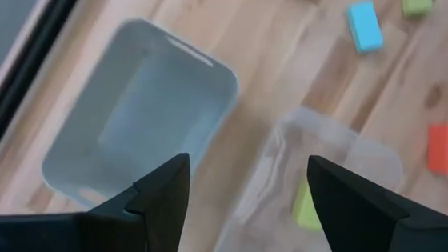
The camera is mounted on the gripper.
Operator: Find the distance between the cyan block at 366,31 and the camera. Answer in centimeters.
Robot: 32.8 centimeters
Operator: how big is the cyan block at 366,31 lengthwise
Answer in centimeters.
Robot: 6.4 centimeters
